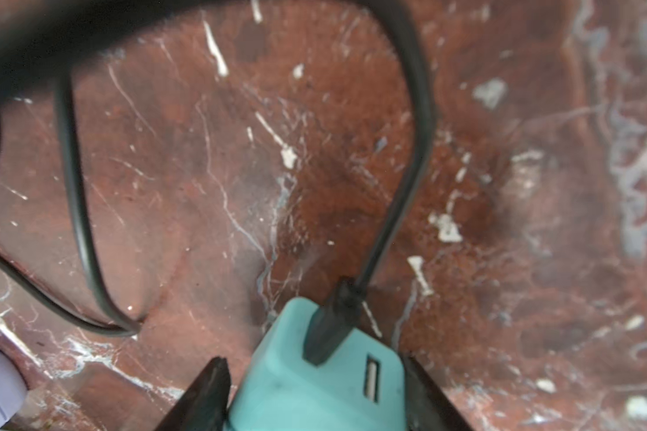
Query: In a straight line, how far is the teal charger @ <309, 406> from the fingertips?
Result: 21 millimeters
